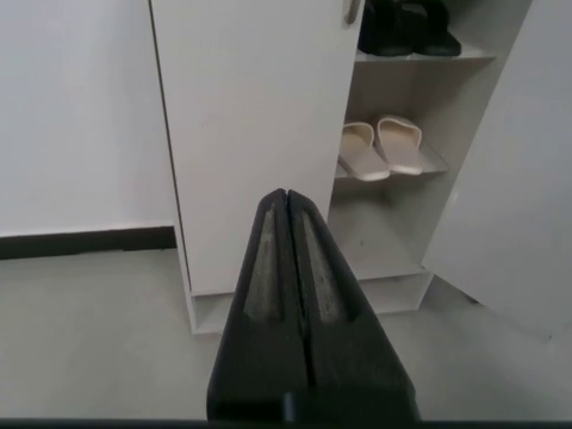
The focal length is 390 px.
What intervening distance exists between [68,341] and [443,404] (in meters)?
0.743

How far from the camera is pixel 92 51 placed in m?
0.677

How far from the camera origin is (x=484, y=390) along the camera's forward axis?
2.503ft

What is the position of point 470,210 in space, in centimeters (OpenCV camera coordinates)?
(31.2, -0.7, 68.4)

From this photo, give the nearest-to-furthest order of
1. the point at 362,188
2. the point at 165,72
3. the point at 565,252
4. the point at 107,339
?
the point at 165,72
the point at 565,252
the point at 107,339
the point at 362,188

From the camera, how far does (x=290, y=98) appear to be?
0.529 meters

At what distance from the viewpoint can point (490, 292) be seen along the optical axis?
0.711 m

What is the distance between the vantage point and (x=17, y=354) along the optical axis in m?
0.725

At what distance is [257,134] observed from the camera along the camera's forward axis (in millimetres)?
551

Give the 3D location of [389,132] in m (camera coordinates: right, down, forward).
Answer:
(0.195, -0.156, 0.759)

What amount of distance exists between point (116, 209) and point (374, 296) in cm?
61.7

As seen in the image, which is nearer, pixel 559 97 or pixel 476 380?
pixel 559 97

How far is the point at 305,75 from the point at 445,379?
2.076ft

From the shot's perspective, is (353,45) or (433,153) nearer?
(353,45)

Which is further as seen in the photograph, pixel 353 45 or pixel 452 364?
pixel 452 364

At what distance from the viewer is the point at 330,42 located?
0.496 meters

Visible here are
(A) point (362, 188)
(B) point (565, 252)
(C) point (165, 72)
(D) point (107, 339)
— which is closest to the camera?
(C) point (165, 72)

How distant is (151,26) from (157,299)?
0.595 meters

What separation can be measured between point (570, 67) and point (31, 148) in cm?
91.8

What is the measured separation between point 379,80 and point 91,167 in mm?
635

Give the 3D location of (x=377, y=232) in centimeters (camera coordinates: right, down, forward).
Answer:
(19.7, 4.0, 86.3)

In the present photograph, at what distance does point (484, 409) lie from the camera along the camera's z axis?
2.414ft

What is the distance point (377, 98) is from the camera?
2.722ft
